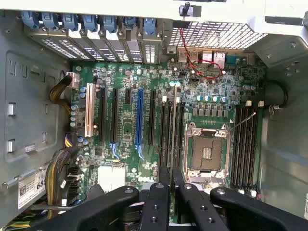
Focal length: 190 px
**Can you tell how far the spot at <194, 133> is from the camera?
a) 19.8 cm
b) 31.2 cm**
b)

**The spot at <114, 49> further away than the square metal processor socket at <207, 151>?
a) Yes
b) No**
b)

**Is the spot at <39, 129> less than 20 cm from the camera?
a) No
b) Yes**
a)

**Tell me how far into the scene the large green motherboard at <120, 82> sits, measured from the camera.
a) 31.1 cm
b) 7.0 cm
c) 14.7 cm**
a)

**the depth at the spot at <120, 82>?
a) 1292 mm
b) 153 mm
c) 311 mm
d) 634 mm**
c)

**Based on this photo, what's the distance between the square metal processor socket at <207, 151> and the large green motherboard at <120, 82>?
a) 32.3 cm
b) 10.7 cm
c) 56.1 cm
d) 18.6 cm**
d)

